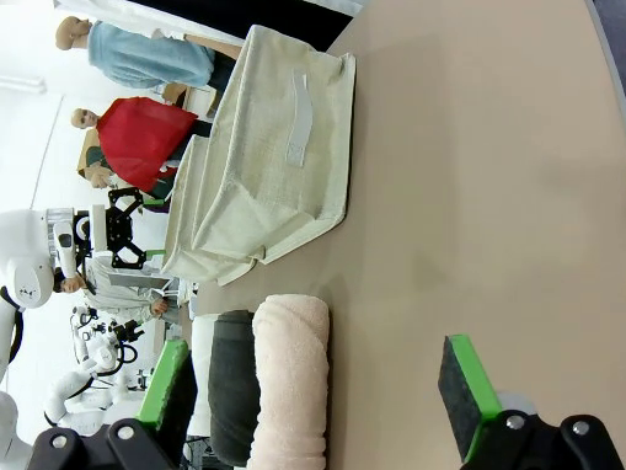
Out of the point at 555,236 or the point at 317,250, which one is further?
the point at 317,250

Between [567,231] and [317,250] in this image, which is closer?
[567,231]

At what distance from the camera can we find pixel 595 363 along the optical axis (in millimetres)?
185

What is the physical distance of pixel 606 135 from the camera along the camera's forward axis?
200 mm

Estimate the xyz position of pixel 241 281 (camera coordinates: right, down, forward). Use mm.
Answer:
(-131, 84, 812)

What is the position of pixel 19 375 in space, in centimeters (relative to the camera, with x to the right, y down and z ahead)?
(-336.4, 160.4, 418.2)

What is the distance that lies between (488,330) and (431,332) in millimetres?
56

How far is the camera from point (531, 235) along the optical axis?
0.241m

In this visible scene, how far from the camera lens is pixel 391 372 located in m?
0.343

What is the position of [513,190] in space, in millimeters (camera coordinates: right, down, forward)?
(125, -28, 260)

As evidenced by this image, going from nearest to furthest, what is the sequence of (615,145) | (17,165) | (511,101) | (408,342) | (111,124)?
1. (615,145)
2. (511,101)
3. (408,342)
4. (111,124)
5. (17,165)

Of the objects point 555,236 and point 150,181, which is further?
point 150,181

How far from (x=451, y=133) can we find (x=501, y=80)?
0.059 m

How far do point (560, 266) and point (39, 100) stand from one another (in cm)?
549.4

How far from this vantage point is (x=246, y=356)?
0.561m

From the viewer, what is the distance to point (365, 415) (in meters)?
0.364

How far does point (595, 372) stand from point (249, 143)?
357 millimetres

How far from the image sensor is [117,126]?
103.58 inches

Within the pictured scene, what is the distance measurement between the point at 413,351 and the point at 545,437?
0.238 metres

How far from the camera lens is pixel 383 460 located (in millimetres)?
327

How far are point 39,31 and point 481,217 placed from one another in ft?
15.257

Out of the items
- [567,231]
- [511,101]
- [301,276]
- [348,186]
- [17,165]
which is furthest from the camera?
[17,165]

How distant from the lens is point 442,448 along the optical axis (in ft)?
0.893
